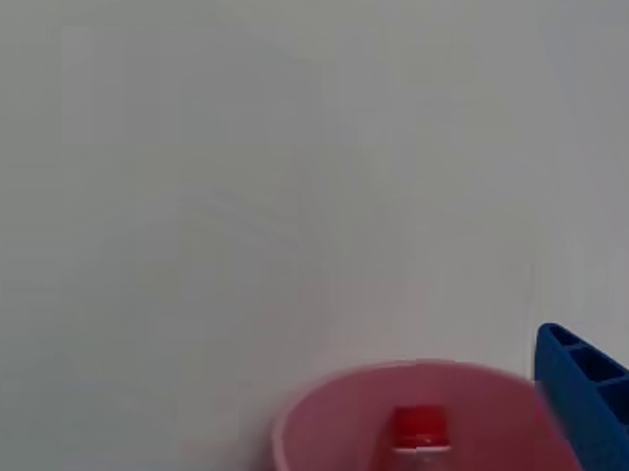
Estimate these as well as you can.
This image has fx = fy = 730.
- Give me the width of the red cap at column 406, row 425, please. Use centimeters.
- My estimate is 3 centimeters.
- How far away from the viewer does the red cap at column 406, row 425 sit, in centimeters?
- It's 42 centimeters away.
